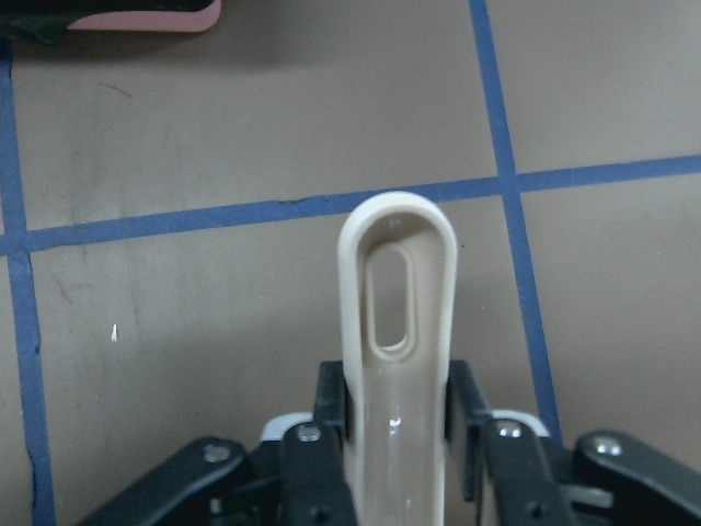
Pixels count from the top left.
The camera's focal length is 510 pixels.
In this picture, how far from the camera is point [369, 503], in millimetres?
170 mm.
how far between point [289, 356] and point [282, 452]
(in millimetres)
141 mm.
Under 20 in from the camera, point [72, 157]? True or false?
True.
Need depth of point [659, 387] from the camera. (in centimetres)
25.8 cm.
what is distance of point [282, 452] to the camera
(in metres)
0.103 m.
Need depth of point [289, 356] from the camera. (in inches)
9.6 in.
